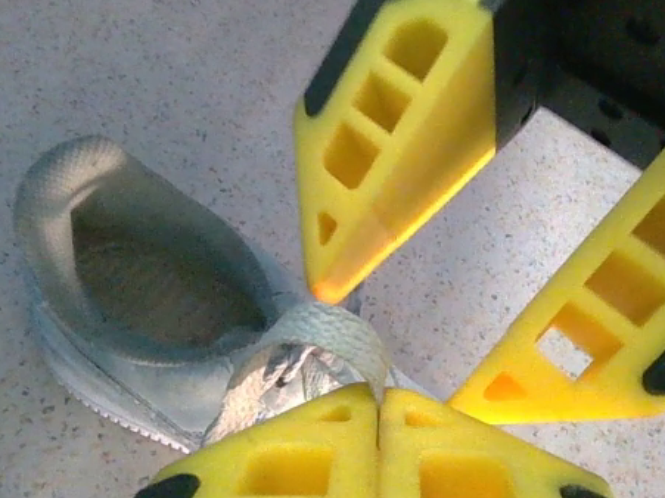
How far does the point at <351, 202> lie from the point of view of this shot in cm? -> 10.8 centimeters.
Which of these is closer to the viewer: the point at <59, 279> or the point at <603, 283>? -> The point at <603, 283>.
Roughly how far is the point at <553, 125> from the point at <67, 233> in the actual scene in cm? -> 37.8 centimeters.
